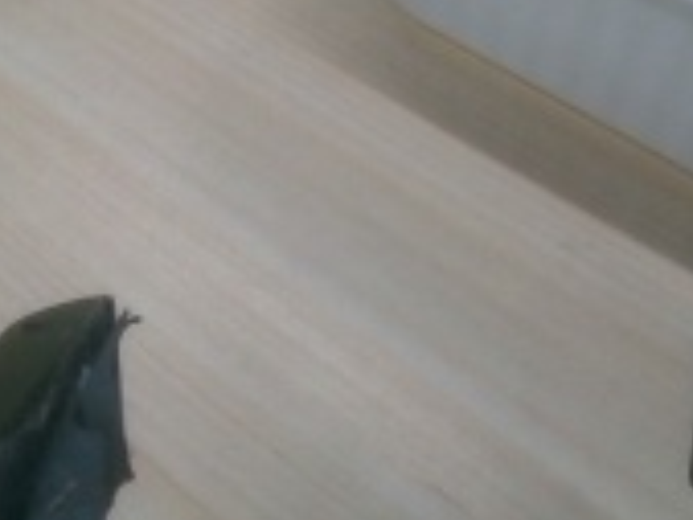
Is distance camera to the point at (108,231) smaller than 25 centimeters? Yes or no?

Yes.

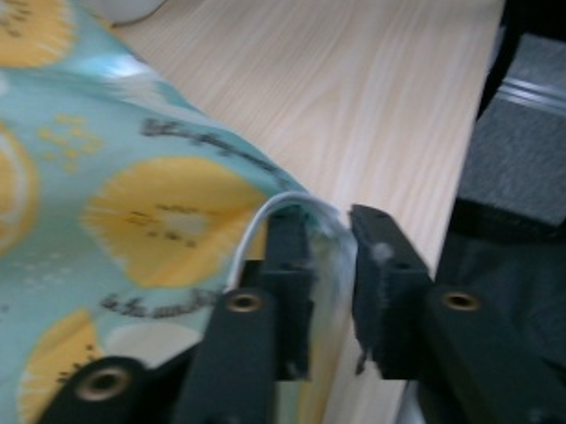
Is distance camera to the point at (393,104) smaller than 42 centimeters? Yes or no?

Yes.

